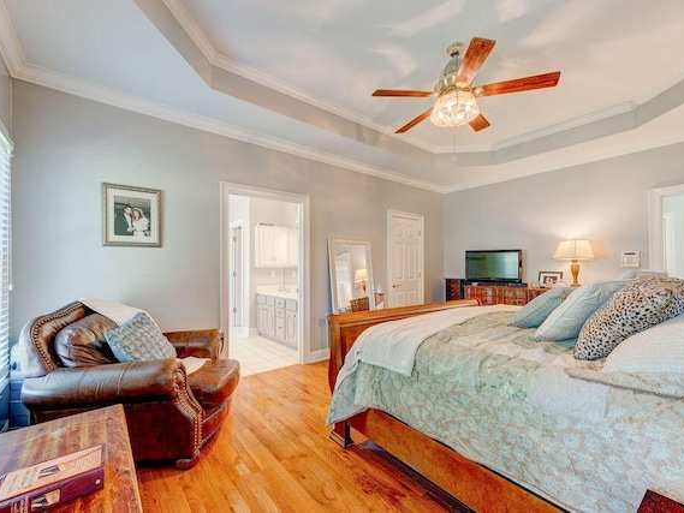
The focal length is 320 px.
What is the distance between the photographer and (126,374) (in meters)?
1.75

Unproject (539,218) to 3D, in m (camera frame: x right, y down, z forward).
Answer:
(2.85, -0.56, 4.69)

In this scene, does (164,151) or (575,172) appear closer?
(164,151)

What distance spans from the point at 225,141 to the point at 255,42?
1.11 m

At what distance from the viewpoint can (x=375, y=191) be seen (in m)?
4.67

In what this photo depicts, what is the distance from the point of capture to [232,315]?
579 centimetres

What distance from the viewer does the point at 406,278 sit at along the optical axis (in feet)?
16.9

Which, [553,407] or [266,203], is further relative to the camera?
[266,203]

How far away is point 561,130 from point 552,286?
1987mm

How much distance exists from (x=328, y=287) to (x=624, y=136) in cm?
376

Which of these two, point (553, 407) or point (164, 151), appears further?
point (164, 151)

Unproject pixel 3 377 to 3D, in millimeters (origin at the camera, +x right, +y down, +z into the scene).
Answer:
(-2131, 762, 1950)

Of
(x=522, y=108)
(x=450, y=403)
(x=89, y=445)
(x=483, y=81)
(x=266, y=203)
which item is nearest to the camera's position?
(x=89, y=445)

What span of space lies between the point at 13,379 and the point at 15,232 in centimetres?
101

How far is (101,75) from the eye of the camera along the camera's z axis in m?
2.39

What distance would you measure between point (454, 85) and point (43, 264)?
3309 millimetres

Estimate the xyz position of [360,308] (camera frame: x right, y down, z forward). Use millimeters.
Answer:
(204, 595, 3682)

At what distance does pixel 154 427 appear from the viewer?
1.81 m

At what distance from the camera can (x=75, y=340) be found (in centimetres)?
186

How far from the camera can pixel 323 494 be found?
1.70 meters

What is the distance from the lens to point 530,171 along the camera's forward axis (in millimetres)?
4744

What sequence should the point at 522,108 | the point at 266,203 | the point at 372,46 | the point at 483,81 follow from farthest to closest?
the point at 266,203 → the point at 522,108 → the point at 483,81 → the point at 372,46

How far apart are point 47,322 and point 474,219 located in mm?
5405
